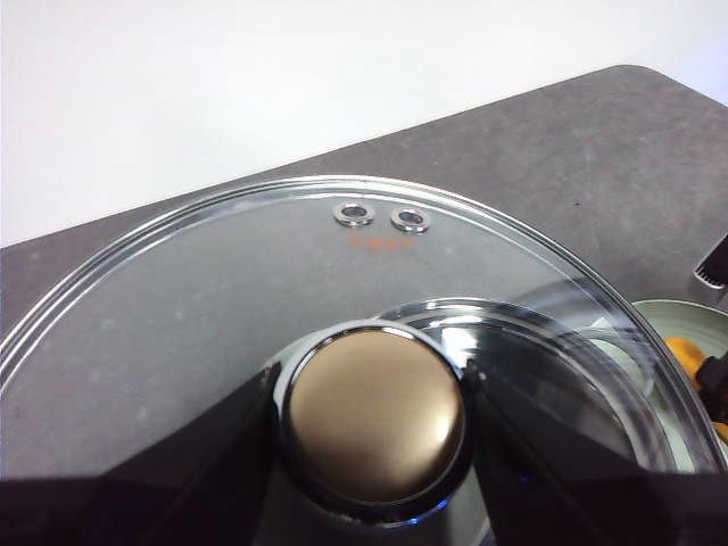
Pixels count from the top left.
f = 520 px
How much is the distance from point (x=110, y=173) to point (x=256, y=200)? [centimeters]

Point (x=256, y=200) lies at a distance from point (x=110, y=173) of about 58.2 cm.

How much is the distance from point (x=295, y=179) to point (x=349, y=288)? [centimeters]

Point (x=349, y=288) lies at a distance from point (x=295, y=179) of about 5.4 cm.

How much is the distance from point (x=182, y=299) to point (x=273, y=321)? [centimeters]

Point (x=273, y=321) lies at a distance from point (x=182, y=299) of about 3.2 cm.

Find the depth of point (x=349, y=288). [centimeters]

From where the picture was taken, point (x=349, y=288) is about 18.0 cm away.

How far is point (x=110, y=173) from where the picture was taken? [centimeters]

Measured from the camera, point (x=110, y=173) is 68.6 cm away.

